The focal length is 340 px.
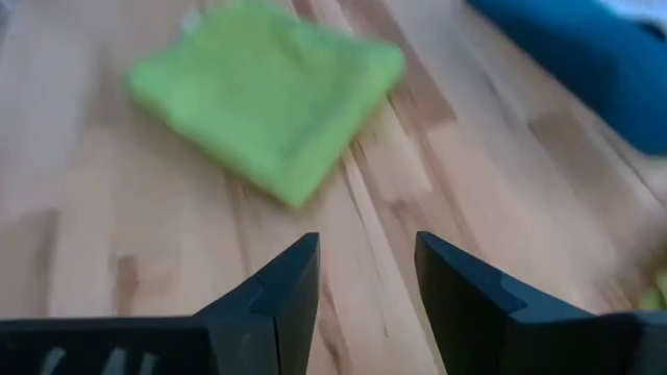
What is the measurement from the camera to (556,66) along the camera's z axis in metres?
0.267

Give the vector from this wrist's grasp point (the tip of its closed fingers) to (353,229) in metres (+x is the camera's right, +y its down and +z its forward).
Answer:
(-0.001, 0.009, 0.115)

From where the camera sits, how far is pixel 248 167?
0.230 meters

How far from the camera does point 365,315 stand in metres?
0.197

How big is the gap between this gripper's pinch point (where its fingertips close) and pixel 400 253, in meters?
0.110

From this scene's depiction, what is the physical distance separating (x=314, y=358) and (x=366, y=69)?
204mm

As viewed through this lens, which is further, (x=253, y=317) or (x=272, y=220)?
(x=272, y=220)

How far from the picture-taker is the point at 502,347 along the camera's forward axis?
6.0 cm

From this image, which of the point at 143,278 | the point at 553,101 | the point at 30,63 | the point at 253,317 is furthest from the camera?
the point at 30,63

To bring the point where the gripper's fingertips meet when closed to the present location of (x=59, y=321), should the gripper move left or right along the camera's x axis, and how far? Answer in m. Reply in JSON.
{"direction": "left", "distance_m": 0.040}

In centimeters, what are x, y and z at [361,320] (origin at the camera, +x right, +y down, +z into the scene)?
(1.2, 7.7, 19.6)

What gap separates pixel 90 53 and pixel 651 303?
0.493 metres

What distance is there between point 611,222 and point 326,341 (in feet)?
0.632

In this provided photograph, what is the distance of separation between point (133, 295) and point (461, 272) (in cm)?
21.6

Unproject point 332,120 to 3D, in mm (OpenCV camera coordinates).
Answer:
(-5, -49, 242)

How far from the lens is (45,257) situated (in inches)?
9.06

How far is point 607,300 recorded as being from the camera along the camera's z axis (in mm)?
191

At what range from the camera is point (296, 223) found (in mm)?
229

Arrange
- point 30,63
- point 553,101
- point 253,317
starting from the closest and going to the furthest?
point 253,317 → point 553,101 → point 30,63

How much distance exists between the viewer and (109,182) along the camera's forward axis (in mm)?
257

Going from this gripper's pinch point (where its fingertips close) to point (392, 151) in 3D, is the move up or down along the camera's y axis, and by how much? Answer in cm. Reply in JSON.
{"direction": "up", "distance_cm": 4.6}

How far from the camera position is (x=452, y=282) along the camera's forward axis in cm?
7.8

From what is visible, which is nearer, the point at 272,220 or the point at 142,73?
the point at 272,220

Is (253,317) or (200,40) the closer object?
(253,317)

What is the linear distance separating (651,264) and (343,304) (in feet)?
0.606

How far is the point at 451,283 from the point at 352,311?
131mm

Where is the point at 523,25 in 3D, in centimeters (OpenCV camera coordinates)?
(15.3, -13.5, 27.8)
